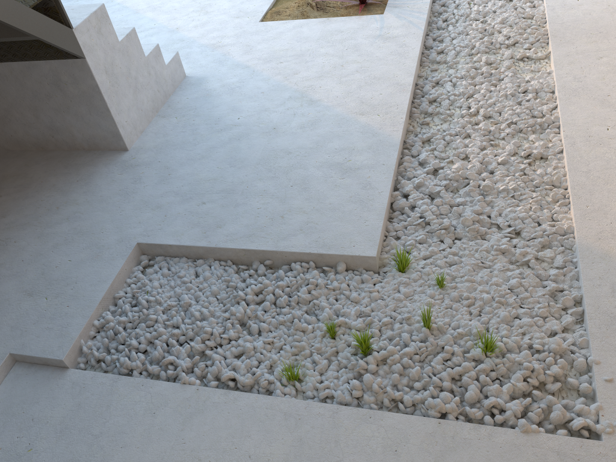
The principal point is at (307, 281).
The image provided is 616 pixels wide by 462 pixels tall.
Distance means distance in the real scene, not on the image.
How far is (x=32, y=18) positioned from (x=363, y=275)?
1.95 meters

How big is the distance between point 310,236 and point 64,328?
3.81ft

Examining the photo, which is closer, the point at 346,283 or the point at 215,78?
the point at 346,283

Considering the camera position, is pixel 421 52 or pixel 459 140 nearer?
pixel 459 140

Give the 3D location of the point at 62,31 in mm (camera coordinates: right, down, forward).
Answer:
(-1231, -1250, 2660)

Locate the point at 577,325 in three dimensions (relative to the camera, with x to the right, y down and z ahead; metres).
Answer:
(1.03, 0.17, 2.04)

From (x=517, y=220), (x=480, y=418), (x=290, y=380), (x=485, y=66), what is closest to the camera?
(x=480, y=418)

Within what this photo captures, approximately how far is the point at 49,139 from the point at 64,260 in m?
1.15

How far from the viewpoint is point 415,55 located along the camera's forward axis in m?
3.53

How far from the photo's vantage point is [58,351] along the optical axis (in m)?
2.23

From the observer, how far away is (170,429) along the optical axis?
1.96 meters

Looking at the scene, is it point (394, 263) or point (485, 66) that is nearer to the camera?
point (394, 263)

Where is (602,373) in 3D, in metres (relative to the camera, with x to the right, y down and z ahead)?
(1.03, 0.32, 1.85)

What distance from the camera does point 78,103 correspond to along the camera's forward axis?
3071 mm

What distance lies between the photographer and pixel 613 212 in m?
2.37

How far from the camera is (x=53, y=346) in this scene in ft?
7.39

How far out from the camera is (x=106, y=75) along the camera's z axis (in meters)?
3.01

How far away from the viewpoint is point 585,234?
7.55 feet

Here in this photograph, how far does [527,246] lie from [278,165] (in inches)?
53.0

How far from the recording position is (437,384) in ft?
6.25

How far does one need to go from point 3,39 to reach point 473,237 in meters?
2.43

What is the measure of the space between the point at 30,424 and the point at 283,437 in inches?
39.9

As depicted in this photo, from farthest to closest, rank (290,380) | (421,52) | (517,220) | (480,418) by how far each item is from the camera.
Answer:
1. (421,52)
2. (517,220)
3. (290,380)
4. (480,418)
